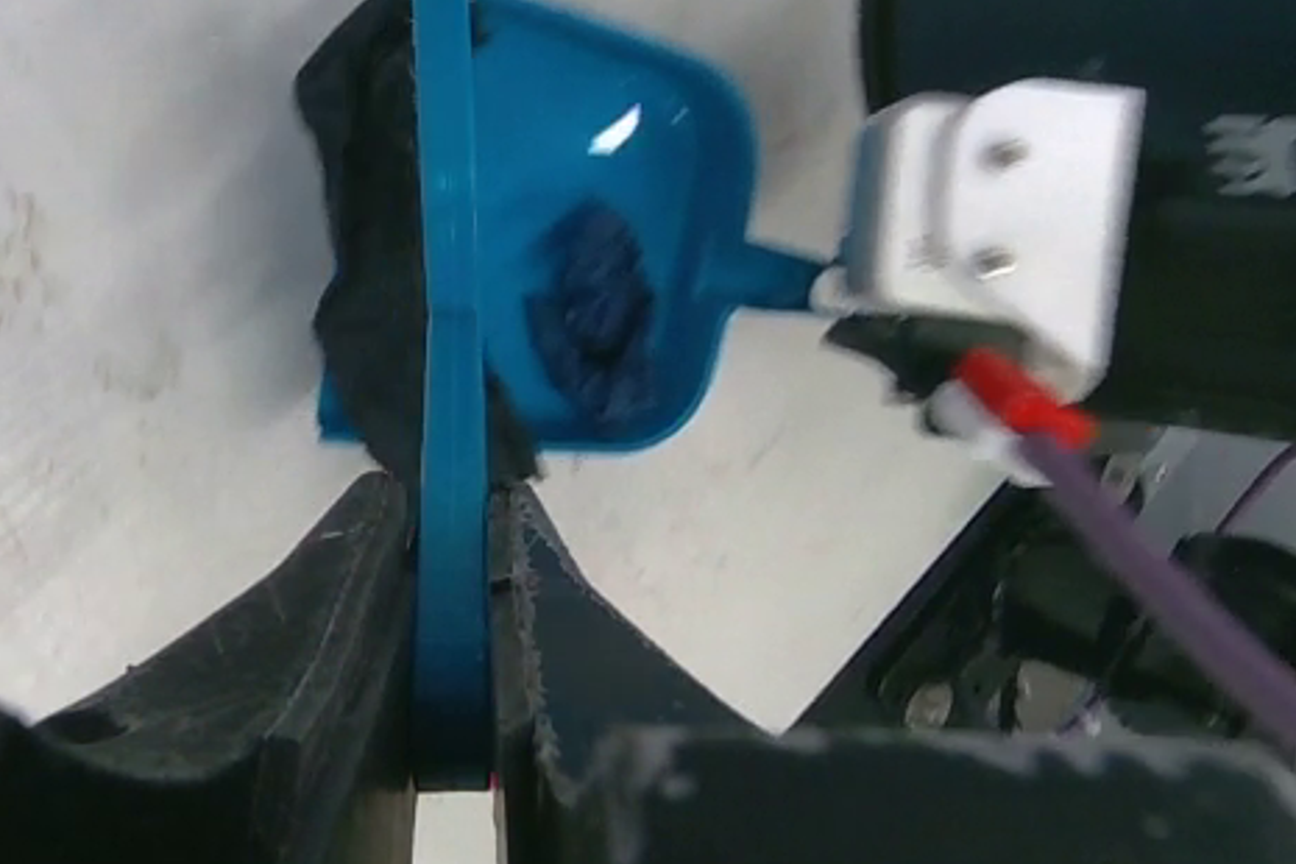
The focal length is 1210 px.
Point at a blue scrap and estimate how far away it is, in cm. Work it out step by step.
Location: (592, 313)
Opposite edges: (590, 202), (590, 416)
Apparent size = 416 - 202 = 214 px
Physical size ≈ 6.2 cm
Depth = focal length * physical size / apparent size = 1210 * 6.2 / 214 = 35.1 cm
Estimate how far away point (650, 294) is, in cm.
35.2
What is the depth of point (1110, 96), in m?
0.223
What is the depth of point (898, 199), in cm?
22.9
